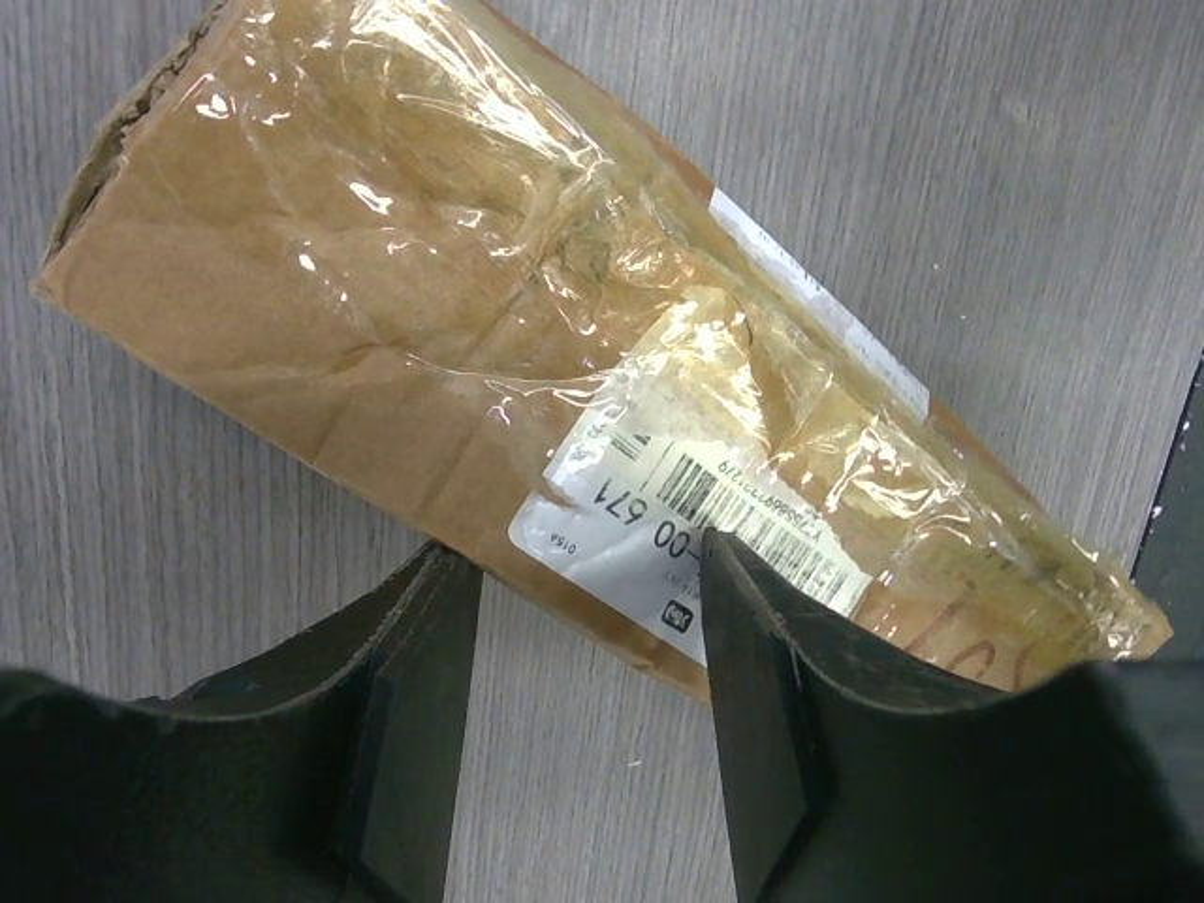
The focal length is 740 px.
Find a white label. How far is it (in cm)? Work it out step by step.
Position in the image: (642, 493)
Edges: (641, 625), (756, 453)
Apparent span = sqrt((756 - 641)^2 + (625 - 453)^2) = 207 px
Physical span: about 4.1 cm
Distance = focal length * physical span / apparent span = 740 * 4.1 / 207 = 14.7 cm
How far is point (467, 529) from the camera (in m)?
0.132
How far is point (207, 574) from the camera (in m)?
0.190
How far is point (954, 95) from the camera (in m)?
0.202
